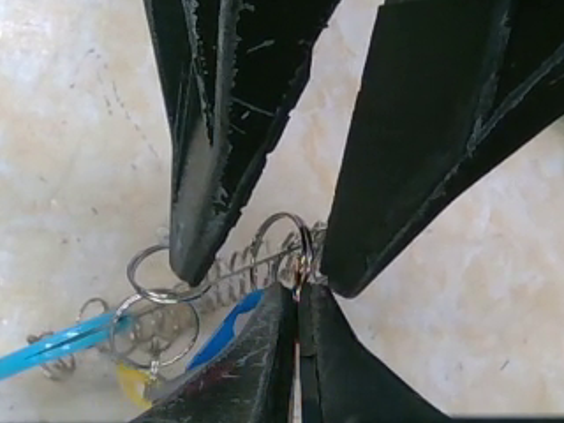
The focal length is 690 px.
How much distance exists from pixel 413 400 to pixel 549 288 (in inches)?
14.06

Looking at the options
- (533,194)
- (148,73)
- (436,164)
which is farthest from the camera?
(533,194)

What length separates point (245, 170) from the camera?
12.2cm

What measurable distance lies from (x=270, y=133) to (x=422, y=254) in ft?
0.93

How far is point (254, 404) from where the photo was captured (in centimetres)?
8.3

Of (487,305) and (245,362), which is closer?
(245,362)

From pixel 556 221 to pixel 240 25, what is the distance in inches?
14.65

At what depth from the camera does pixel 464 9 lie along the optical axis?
0.423 ft

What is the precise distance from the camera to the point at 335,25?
0.40m

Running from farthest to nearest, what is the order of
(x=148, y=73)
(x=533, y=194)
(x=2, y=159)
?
(x=533, y=194)
(x=148, y=73)
(x=2, y=159)

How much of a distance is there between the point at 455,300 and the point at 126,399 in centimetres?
18.6

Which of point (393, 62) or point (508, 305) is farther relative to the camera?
point (508, 305)

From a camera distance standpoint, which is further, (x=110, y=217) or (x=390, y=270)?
(x=390, y=270)

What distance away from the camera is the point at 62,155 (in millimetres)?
329

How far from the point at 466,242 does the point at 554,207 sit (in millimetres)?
73

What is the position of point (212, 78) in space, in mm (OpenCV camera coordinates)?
(-13, -24, 127)

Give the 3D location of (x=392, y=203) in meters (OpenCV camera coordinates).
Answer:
(0.023, -0.002, 0.142)

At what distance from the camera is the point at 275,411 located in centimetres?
8.2

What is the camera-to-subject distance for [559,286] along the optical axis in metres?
0.41

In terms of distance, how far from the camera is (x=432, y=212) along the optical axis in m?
0.14

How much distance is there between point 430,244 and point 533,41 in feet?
0.93

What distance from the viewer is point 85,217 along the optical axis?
326 mm

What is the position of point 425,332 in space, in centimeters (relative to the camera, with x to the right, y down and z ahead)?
(7.9, 6.6, 37.5)
